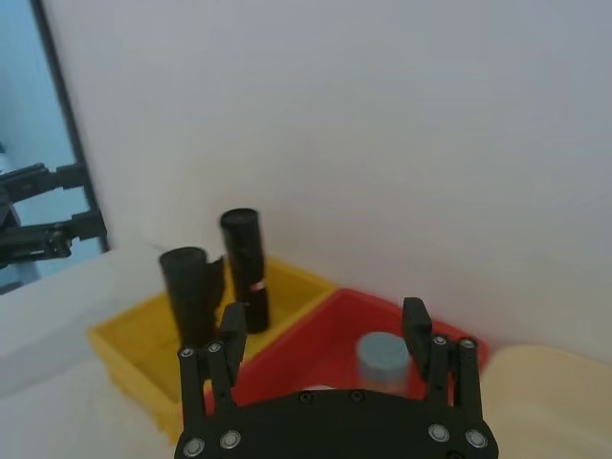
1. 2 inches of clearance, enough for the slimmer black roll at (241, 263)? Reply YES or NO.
YES
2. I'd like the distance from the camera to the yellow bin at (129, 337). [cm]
about 44.1 centimetres
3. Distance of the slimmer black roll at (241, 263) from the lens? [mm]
about 444 millimetres
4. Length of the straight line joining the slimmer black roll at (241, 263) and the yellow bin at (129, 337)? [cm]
about 15.9 centimetres
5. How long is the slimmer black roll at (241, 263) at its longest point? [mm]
about 164 millimetres
